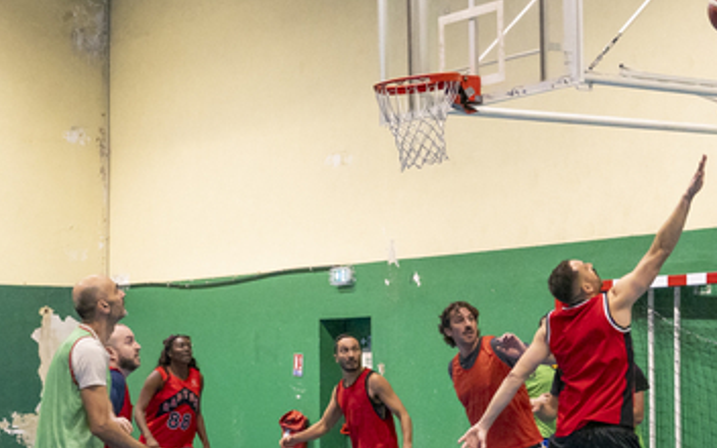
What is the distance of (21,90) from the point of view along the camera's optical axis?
2275 cm

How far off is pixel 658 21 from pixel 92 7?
35.6 feet

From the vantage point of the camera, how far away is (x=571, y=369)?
930 centimetres

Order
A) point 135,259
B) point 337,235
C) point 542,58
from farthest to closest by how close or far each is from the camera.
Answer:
1. point 135,259
2. point 337,235
3. point 542,58

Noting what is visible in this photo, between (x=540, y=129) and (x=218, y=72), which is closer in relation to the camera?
(x=540, y=129)

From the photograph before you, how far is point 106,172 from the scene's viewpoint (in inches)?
923

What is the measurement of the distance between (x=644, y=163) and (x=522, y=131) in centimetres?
184

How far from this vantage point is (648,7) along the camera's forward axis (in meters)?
15.3

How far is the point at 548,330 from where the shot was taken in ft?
30.6

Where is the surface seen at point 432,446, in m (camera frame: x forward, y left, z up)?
(17.27, -0.82, -2.48)

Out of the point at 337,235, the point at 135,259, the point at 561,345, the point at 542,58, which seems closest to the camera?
the point at 561,345

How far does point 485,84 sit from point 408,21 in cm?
126

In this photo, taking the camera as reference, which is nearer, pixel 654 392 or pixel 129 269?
pixel 654 392

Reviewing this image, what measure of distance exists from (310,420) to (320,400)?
0.28 metres

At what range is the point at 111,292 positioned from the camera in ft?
26.3

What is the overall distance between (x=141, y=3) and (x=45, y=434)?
15718 mm

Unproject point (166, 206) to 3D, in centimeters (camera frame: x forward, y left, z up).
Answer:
(2209, 275, 25)

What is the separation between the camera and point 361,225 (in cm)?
1863

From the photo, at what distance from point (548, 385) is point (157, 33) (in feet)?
35.3

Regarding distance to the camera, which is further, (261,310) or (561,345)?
(261,310)

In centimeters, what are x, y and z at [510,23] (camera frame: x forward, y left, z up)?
(1167, -113, 150)

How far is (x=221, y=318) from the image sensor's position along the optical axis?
68.4ft

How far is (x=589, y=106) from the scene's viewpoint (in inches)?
629
